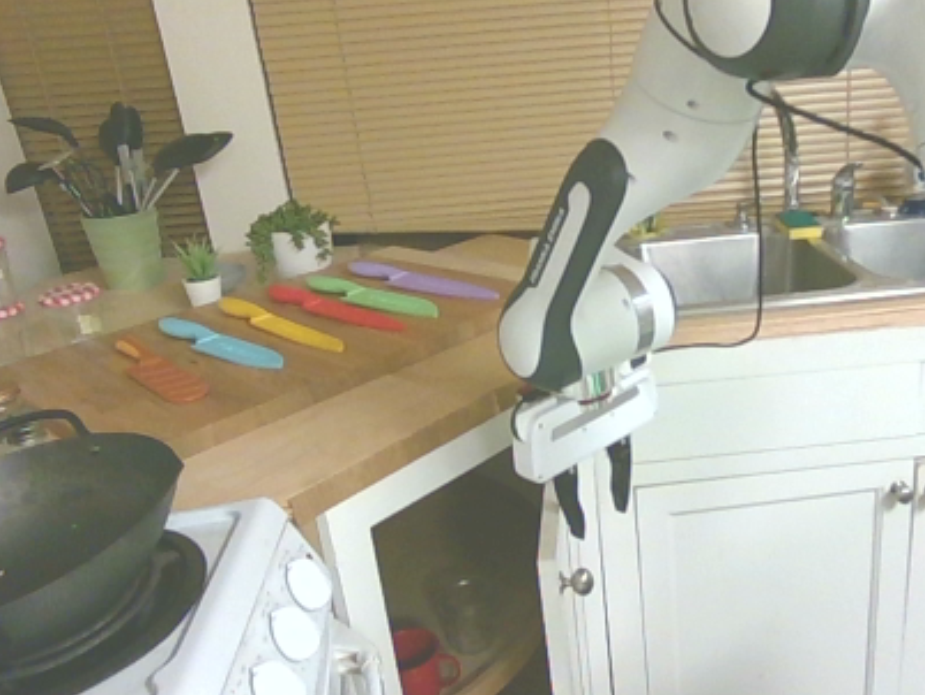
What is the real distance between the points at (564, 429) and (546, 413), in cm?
3.7
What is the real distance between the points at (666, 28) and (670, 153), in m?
0.092
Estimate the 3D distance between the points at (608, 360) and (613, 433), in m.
0.193
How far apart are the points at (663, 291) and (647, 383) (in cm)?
19.8
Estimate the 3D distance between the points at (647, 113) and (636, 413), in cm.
43.3
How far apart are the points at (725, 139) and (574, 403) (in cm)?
37.4
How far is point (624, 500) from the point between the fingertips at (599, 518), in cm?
3.8
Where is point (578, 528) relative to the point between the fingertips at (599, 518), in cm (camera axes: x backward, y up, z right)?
3.9, -0.3, -2.4
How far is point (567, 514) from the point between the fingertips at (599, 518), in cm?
5.3
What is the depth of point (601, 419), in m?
1.014
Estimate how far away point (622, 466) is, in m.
1.061
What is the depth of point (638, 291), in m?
0.865
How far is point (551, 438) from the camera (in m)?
0.964
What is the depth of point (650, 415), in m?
1.071
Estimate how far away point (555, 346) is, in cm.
80.9
